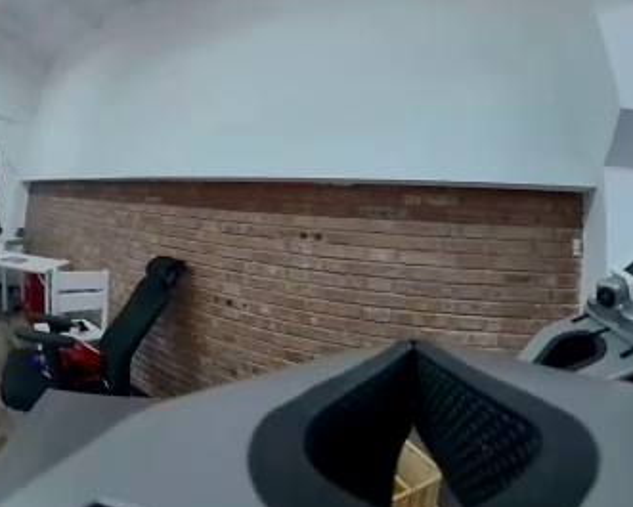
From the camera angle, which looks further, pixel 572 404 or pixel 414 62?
pixel 414 62

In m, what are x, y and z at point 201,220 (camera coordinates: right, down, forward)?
(-0.606, -0.157, 1.559)

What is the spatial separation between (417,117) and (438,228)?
426 millimetres

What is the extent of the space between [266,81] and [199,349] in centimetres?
138.5

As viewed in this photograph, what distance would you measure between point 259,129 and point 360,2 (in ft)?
2.443

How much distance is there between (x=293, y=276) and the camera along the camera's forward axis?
1.303m

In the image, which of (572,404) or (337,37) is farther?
(337,37)

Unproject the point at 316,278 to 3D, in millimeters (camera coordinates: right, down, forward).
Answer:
(-1, 105, 1253)

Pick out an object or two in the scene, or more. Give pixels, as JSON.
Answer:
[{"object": "wicker box", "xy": [415, 483]}]

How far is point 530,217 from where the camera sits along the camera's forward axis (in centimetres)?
84.7

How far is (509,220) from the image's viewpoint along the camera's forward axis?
88.5 centimetres

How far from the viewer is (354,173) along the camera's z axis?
3.350 ft

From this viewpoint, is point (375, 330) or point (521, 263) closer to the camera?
point (521, 263)

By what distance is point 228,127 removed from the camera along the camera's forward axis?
1.306 metres

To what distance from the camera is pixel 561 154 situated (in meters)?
0.682

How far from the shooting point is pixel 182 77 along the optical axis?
150.2cm

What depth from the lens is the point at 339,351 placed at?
1217 mm

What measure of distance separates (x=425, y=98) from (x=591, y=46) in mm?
650
